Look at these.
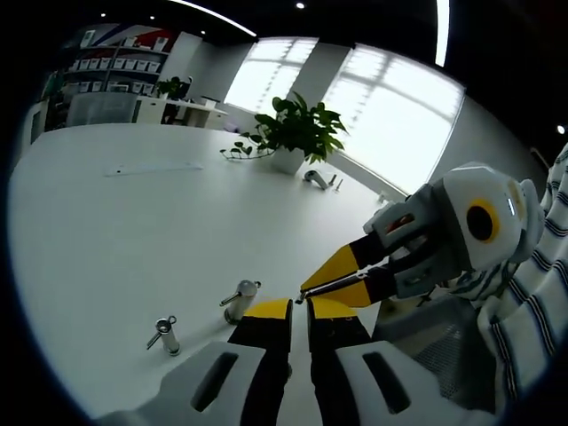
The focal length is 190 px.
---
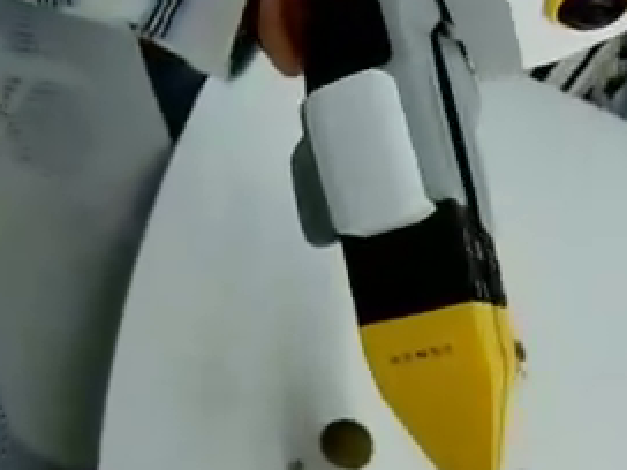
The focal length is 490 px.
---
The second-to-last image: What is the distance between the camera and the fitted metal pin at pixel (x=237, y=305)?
0.17 metres
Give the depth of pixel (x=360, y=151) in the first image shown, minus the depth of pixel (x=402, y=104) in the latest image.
2.09 metres
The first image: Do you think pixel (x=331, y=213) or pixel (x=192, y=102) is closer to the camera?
Pixel (x=331, y=213)
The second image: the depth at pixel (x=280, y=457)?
0.21 metres
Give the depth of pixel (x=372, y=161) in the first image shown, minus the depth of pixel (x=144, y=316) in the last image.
1.91 metres
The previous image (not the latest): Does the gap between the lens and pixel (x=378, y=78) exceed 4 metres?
Nope
